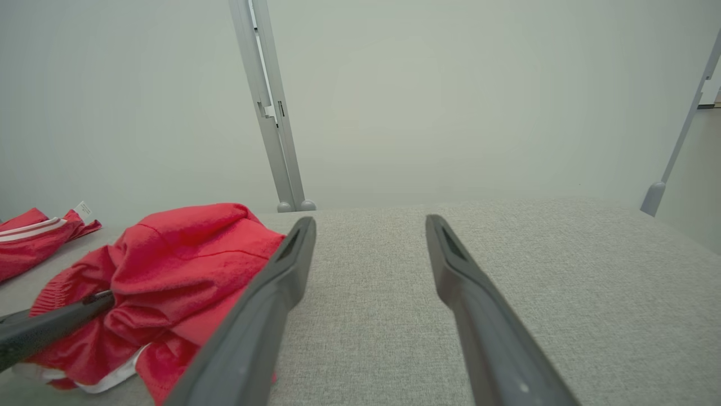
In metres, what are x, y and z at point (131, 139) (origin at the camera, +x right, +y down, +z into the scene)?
(-0.598, -0.165, 0.708)

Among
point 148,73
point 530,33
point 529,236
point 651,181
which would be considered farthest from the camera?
point 651,181

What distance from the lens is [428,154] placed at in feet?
2.258

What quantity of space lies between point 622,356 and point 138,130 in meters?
0.959

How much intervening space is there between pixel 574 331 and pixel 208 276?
27.7cm

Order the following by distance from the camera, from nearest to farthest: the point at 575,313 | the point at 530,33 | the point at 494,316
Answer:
the point at 494,316, the point at 575,313, the point at 530,33

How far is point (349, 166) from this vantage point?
71.4cm

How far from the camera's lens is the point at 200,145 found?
27.89 inches

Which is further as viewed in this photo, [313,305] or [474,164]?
[474,164]

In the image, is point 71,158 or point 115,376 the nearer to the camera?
point 115,376

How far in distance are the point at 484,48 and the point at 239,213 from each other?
23.67 inches

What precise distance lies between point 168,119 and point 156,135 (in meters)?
0.062

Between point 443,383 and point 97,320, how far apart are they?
0.806 ft

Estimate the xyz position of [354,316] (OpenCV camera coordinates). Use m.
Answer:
(-0.005, 0.100, 0.243)

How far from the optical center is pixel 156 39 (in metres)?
0.598

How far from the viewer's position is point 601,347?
201 millimetres

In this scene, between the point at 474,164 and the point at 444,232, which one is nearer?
the point at 444,232

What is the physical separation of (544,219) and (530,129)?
1.240 feet

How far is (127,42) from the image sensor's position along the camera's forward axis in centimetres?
60.2

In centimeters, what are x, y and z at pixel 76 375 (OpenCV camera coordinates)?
(-19.4, 11.8, 17.7)

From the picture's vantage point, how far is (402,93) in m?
0.628

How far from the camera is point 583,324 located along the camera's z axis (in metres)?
0.219

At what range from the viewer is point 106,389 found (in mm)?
199
